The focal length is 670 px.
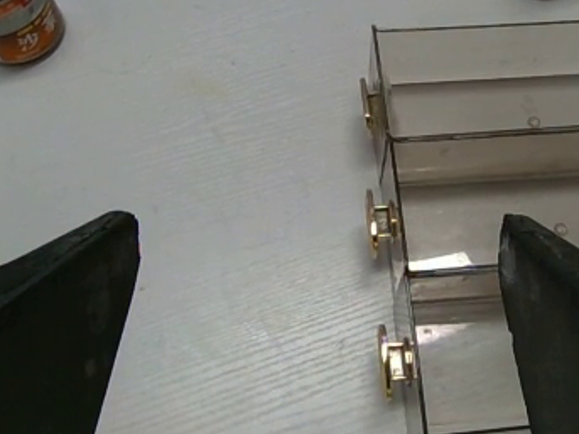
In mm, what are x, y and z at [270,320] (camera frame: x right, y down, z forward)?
(-10, 60, 400)

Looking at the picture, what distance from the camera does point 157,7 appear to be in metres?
0.495

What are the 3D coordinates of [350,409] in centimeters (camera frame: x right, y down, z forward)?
(3.5, 10.6, 37.8)

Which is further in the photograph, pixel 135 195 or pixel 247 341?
pixel 135 195

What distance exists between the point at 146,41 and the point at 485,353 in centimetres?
31.7

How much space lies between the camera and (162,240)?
1.389ft

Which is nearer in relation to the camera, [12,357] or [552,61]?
[12,357]

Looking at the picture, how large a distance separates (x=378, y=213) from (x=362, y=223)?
0.105ft

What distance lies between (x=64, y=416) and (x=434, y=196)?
1.100 feet

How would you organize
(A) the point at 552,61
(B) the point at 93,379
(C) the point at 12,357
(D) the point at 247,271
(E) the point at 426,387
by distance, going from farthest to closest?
(A) the point at 552,61 → (D) the point at 247,271 → (E) the point at 426,387 → (B) the point at 93,379 → (C) the point at 12,357

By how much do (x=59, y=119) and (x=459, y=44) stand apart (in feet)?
0.902

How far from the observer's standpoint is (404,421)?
0.375 metres

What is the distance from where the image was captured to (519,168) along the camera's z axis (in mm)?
417

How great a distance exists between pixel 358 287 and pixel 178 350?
111 mm

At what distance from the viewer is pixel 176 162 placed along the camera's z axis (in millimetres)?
444

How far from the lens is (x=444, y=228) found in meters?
0.415

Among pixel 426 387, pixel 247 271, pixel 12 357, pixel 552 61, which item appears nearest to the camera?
pixel 12 357

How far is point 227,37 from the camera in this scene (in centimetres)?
48.1

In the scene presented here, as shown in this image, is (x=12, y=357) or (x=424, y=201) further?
(x=424, y=201)

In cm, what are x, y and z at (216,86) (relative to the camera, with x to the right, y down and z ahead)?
(-5.0, -9.2, 46.5)

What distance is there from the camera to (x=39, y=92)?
1.543ft

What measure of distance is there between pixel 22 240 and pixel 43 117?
90mm

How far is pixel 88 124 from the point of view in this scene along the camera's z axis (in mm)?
458
